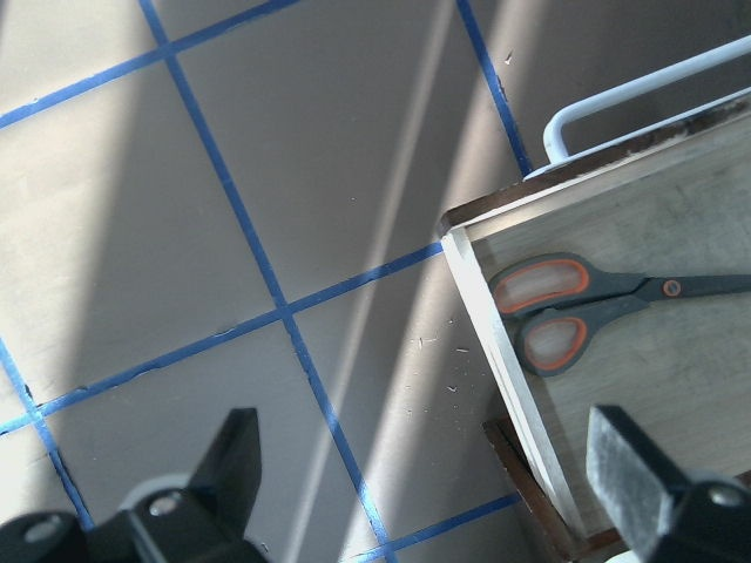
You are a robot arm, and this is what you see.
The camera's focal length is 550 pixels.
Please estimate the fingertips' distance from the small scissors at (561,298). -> approx 220 mm
